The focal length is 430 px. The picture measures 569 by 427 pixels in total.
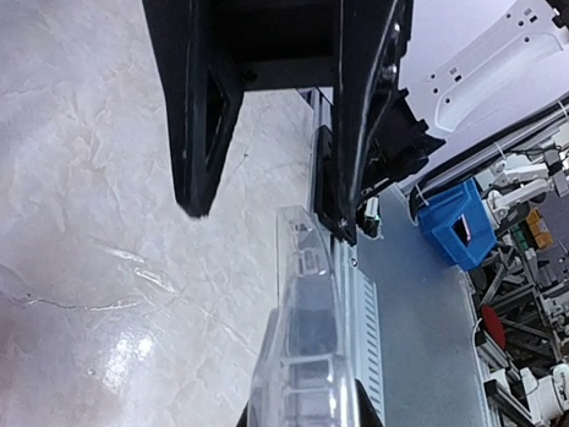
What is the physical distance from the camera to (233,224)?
1.154 feet

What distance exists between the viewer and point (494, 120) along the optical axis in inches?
28.01

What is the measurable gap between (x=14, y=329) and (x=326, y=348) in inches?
6.66

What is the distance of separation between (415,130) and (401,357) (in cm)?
26.9

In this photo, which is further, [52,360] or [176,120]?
[52,360]

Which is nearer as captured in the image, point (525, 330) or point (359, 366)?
point (359, 366)

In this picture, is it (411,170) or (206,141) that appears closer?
(206,141)

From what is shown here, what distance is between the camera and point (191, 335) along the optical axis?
0.26 meters

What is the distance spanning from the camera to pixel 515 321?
11.050 feet

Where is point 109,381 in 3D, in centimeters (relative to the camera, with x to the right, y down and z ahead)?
(-9.0, 8.7, 20.0)

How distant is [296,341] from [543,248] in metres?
4.30

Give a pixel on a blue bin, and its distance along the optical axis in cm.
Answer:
[459,231], 83.2 cm

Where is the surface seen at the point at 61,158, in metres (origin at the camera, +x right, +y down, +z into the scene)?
(-0.135, -0.031, 0.237)

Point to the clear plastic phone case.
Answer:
[307, 378]

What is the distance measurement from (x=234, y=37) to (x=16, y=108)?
0.16 m

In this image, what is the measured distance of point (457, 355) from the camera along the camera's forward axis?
646 millimetres

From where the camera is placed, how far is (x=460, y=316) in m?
0.76

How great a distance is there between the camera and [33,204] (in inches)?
8.22

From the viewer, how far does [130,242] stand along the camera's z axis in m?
0.26
